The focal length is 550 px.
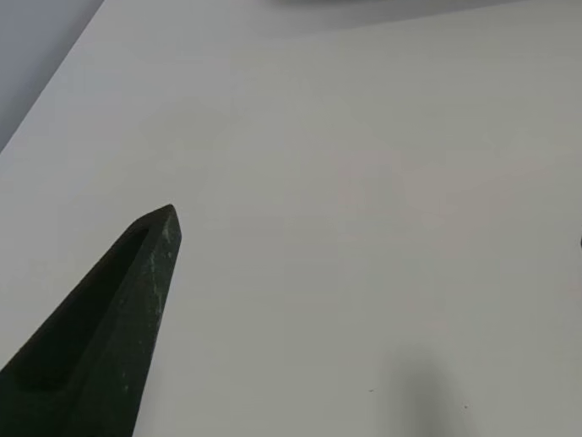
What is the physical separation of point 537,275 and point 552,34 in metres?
0.209

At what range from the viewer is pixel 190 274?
0.254 meters

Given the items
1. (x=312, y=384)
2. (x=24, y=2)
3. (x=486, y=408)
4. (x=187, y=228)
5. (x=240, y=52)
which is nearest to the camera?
(x=486, y=408)

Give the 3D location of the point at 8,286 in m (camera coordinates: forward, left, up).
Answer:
(0.274, 0.137, -0.034)

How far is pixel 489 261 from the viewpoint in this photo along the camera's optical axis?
0.221 m

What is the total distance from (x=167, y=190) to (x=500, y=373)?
198mm

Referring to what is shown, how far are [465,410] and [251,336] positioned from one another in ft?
0.289

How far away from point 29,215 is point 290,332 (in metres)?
0.180

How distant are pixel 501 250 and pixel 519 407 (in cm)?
7.2

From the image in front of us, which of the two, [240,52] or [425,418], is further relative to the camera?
[240,52]

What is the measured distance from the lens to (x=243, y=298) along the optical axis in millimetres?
236

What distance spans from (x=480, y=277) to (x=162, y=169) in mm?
191

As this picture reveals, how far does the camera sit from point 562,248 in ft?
0.715

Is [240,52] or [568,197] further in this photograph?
[240,52]

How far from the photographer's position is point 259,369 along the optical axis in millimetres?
208

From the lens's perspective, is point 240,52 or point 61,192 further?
point 240,52

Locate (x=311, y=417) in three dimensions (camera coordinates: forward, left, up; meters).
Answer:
(0.188, -0.007, -0.070)

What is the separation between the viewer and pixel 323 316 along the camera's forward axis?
8.64 inches

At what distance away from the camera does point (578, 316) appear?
193 mm

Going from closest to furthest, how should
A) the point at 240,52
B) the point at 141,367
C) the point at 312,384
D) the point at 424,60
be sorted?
the point at 141,367, the point at 312,384, the point at 424,60, the point at 240,52

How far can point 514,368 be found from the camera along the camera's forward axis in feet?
0.605

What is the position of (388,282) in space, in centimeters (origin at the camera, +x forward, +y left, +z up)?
(22.5, -4.1, -2.7)

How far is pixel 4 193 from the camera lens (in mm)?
338
